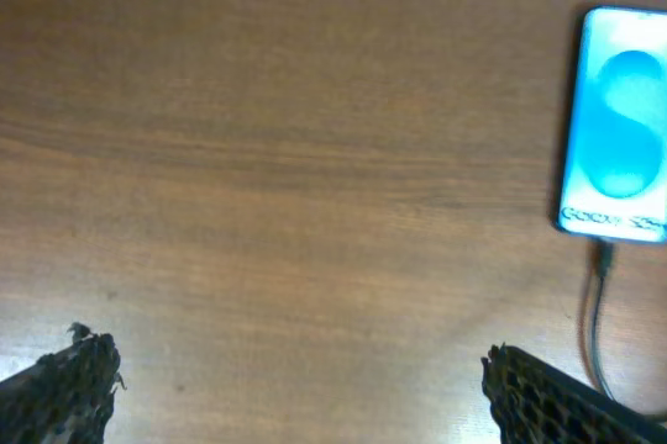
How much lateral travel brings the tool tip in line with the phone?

About 9.1 in to the right.

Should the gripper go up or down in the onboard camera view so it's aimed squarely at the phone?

It has to go up to point at the phone.

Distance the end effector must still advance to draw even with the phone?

Looks like 9.2 in.

